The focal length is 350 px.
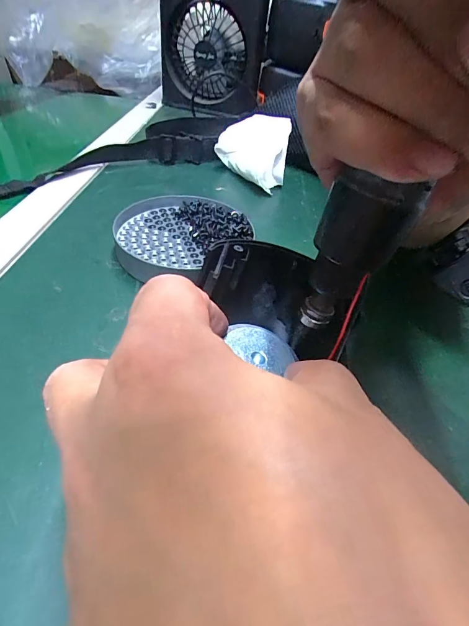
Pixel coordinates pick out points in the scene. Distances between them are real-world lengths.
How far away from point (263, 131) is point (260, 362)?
361 mm

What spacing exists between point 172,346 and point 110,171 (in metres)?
0.387

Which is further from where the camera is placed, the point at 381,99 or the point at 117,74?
the point at 117,74

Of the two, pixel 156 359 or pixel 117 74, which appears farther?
pixel 117 74

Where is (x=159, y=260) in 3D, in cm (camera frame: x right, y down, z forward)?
(-5.8, -4.1, 26.8)

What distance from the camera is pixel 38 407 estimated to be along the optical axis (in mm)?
182

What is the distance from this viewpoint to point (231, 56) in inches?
22.38

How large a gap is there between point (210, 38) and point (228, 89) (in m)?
0.087

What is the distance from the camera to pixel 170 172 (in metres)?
0.425

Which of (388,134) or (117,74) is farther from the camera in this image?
(117,74)

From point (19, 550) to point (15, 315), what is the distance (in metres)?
0.141

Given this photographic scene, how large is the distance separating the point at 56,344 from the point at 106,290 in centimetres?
5.6

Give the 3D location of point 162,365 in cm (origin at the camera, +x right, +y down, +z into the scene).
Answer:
(-1.5, 1.1, 7.3)

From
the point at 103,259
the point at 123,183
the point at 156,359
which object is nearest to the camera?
the point at 156,359

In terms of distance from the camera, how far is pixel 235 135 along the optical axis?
42.3 centimetres

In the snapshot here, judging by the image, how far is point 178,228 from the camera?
0.997 ft

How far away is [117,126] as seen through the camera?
54.1cm

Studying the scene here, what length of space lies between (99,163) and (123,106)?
1.998 feet

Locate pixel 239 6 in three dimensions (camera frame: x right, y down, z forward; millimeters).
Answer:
(7, -452, 513)

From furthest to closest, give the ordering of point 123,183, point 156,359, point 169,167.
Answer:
1. point 169,167
2. point 123,183
3. point 156,359

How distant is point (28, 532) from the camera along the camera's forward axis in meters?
0.141

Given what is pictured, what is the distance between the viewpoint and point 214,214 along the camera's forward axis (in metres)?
0.309

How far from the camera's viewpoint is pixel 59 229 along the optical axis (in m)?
0.301
